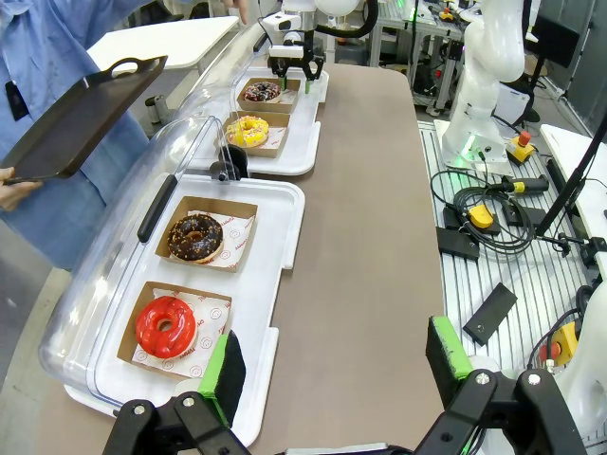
So is the spot at pixel (178, 225) further from the camera than 100 cm, would you say? Yes or no? -> no
I want to know how far the spot at pixel (33, 339) is from the camera. -> 128.2 cm
I want the one farther from the camera, the spot at pixel (547, 97) or the spot at pixel (289, 91). -> the spot at pixel (547, 97)
Camera-to-spot at pixel (181, 336) range? -> 42.9 cm
How much distance separates the camera from the spot at pixel (552, 346)? -> 53.5 cm
how far the spot at pixel (33, 339) from the spot at pixel (181, 336) -> 151.6 cm
